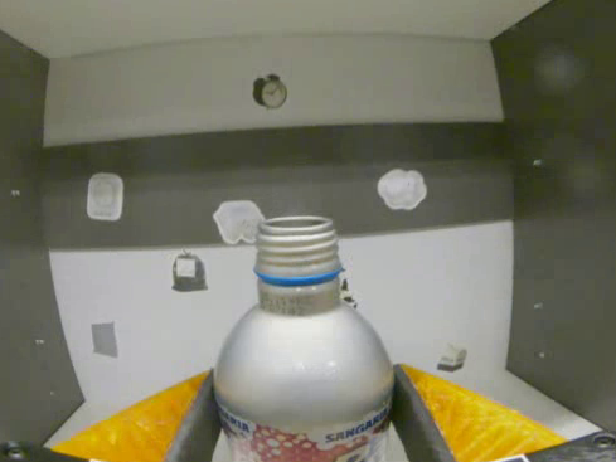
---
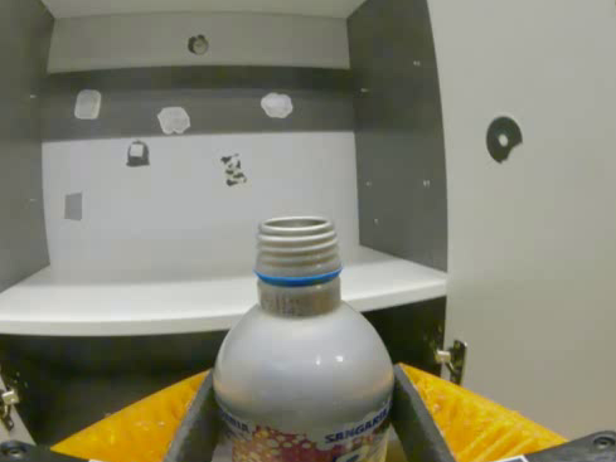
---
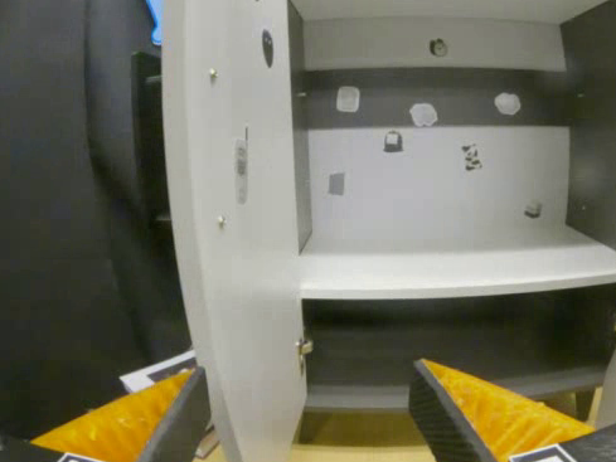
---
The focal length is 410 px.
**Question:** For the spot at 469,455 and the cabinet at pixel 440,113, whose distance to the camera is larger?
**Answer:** cabinet at pixel 440,113

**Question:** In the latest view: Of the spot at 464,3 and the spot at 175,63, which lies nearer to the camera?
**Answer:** spot at 175,63

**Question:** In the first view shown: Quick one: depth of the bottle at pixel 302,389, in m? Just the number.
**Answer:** 0.103

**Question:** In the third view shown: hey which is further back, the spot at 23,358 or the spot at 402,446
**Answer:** spot at 23,358

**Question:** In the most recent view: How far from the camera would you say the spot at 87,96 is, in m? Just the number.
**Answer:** 0.898

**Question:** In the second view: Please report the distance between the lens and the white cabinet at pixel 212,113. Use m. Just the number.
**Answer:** 0.549

